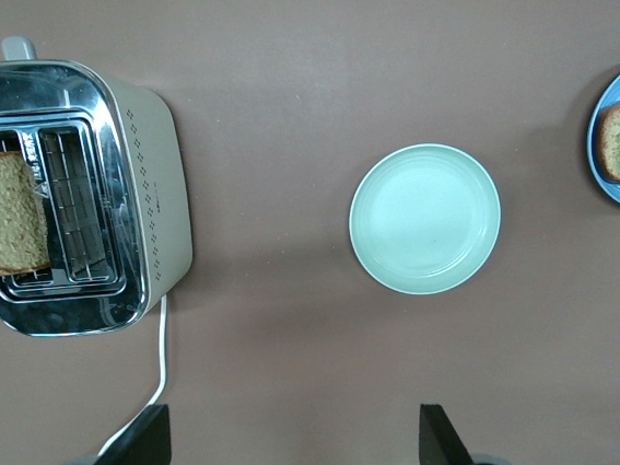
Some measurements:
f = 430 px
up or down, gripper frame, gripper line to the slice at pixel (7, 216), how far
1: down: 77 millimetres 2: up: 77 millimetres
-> 2
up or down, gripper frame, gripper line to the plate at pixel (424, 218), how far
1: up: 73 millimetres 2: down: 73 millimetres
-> 1
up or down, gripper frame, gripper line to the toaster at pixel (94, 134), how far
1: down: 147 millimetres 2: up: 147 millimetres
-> 2
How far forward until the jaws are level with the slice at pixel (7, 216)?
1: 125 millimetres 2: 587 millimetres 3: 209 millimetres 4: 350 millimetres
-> 3
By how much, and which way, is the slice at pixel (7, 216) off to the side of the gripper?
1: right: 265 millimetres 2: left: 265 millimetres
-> 2
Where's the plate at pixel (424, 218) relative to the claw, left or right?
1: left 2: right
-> 2
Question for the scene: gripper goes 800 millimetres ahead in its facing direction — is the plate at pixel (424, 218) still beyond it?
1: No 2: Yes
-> 1
